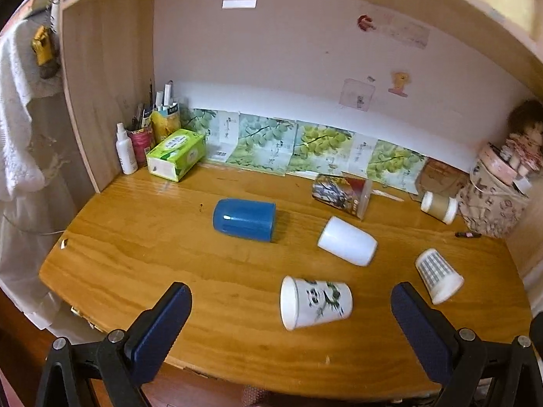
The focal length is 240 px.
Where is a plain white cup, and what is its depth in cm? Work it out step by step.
Position in the image: (341, 239)
Edge pixels: (323, 230), (373, 255)
Span in the image = √((373 - 323)² + (255 - 230)²) = 56 px
Actual span ≈ 9.1 cm
Distance from the camera = focal length × actual span / span in the image = 240 × 9.1 / 56 = 39.0 cm
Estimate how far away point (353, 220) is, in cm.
48.1
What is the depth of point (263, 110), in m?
0.558
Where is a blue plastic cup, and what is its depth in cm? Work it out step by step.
Position in the image: (235, 216)
Edge pixels: (213, 213), (273, 223)
Span in the image = √((273 - 213)² + (223 - 213)²) = 61 px
Actual span ≈ 10.1 cm
Distance from the camera = focal length × actual span / span in the image = 240 × 10.1 / 61 = 39.7 cm
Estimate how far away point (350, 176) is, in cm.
59.8
